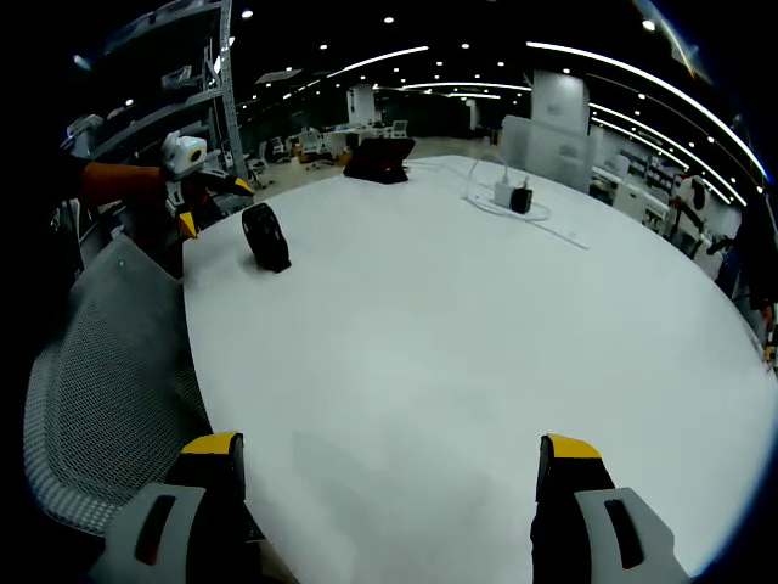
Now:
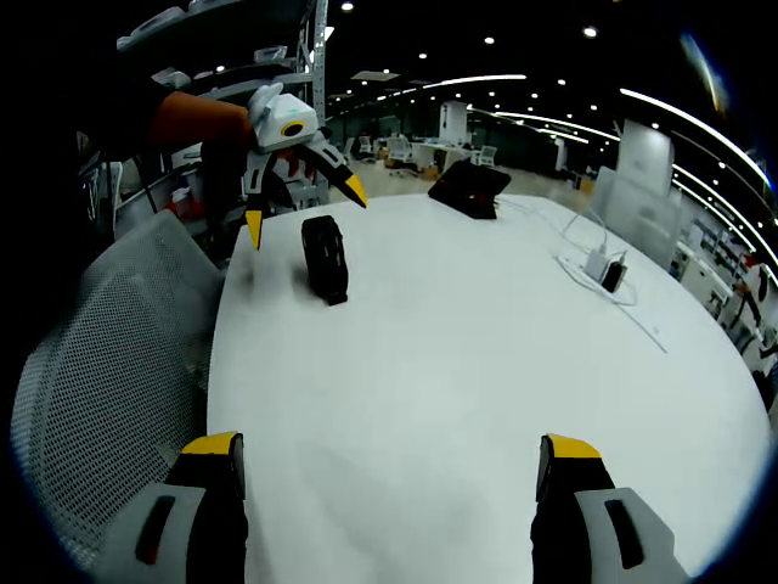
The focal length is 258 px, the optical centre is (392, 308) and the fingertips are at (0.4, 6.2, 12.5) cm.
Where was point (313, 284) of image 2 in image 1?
[259, 260]
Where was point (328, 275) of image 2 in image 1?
[271, 249]
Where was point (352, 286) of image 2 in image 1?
[292, 253]
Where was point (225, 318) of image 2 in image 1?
[193, 310]
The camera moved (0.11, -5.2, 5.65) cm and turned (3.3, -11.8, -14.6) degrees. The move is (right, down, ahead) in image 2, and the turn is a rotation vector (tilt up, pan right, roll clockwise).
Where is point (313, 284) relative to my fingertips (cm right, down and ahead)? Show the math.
In image 1: (259, 260)
Lens distortion: too large to triangulate
Depth ~ 31.5 cm
Right of the camera ~ -10.1 cm
Down from the camera ~ -3.1 cm
Offset = (right, down, depth) - fingertips = (-10.1, -3.1, 31.5) - (0.4, 6.2, 12.5) = (-10.5, -9.3, 19.0) cm
Is that point where the fingertips would close? no
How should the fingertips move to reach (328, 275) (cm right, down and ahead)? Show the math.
In image 1: (271, 249)
Lens distortion: too large to triangulate
Depth ~ 30.2 cm
Right of the camera ~ -7.7 cm
Down from the camera ~ -4.0 cm
Offset = (right, down, depth) - fingertips = (-7.7, -4.0, 30.2) - (0.4, 6.2, 12.5) = (-8.1, -10.2, 17.7) cm
Is that point where the fingertips would close? no
